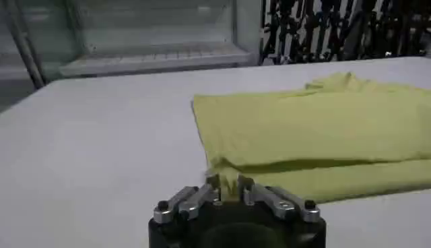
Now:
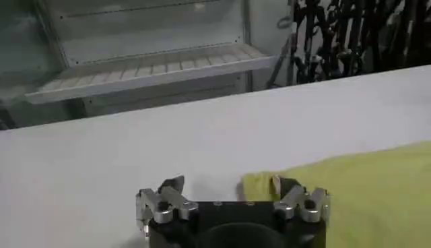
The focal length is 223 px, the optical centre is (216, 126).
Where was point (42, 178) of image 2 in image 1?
[96, 96]
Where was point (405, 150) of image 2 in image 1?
[280, 93]
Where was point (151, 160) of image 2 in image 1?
[152, 92]
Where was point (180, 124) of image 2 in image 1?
[170, 81]
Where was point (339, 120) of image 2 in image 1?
[259, 82]
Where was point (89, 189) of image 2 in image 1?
[121, 100]
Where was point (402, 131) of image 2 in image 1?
[286, 87]
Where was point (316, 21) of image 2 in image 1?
[288, 28]
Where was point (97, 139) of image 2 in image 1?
[122, 84]
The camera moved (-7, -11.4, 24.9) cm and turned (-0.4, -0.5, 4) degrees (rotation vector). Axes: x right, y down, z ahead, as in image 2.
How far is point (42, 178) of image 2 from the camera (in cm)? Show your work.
In image 1: (96, 96)
Lens distortion: small
With the camera's turn undone = (96, 96) rotated by (0.4, 0.5, -4) degrees = (97, 103)
Parallax in y = 103 - 178 = -75 px
Pixels from centre = 103 - 126 = -23 px
Depth = (focal length * move down - pixels from centre * move ahead) / parallax = (223 * (-11.4) - (-23) * 24.9) / (-75) = (-2542.2 - (-572.7)) / (-75) = -1969.5 / (-75) = 26.3 cm
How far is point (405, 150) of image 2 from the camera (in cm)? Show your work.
In image 1: (280, 93)
Lens distortion: small
With the camera's turn undone = (280, 93) rotated by (0.4, 0.5, -4) degrees = (280, 87)
Parallax in x = 280 - 405 = -125 px
Pixels from centre = 280 - 216 = 64 px
Depth = (focal length * move right - pixels from centre * move ahead) / parallax = (223 * (-7) - 64 * 24.9) / (-125) = (-1561 - 1593.6) / (-125) = -3154.6 / (-125) = 25.2 cm
